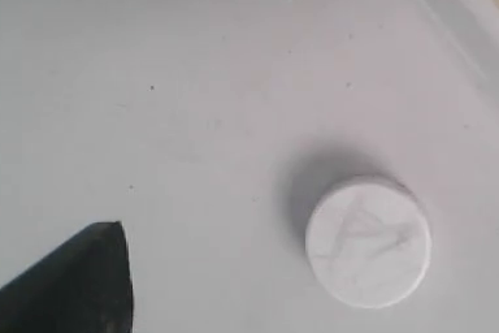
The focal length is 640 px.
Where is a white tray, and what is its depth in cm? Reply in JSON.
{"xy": [165, 125], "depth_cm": 21.9}
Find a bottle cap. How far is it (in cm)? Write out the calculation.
Position in the image: (367, 241)
Edges: (342, 183), (394, 303)
Apparent span = √((394 - 342)² + (303 - 183)²) = 131 px
Actual span ≈ 4.0 cm
Depth = focal length · actual span / apparent span = 640 · 4.0 / 131 = 19.5 cm
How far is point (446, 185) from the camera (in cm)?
20.6
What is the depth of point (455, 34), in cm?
20.7
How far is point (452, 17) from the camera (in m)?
0.208
